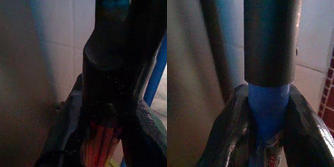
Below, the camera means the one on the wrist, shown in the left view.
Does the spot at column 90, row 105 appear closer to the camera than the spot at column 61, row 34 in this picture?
Yes
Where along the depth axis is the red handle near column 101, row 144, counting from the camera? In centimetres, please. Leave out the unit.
8.0
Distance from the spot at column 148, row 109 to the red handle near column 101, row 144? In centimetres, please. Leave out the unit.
3.4
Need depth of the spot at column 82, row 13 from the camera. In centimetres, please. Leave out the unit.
40.7
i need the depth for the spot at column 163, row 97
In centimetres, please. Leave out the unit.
92.6
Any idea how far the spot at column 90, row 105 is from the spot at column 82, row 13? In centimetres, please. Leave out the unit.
40.3
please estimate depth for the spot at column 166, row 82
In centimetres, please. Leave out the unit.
101.6
